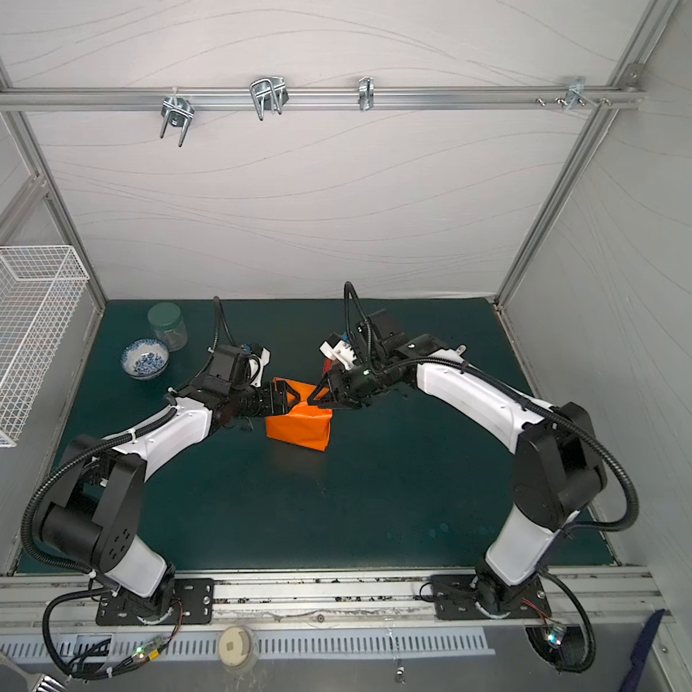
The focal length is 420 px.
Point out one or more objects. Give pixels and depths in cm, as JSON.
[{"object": "blue handled tool", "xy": [638, 657], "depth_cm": 70.3}, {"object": "blue white ceramic bowl", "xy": [145, 358], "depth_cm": 109.5}, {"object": "green lidded glass jar", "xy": [166, 319], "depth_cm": 105.6}, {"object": "round white puck", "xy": [234, 642], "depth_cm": 62.0}]
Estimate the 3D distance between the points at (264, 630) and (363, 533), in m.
0.248
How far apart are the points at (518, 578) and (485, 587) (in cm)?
6.7
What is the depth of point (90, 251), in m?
1.149
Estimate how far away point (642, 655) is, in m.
0.706
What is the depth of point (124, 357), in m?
1.054
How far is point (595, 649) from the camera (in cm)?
69.9
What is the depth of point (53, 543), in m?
0.461
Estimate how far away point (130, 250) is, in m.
1.125
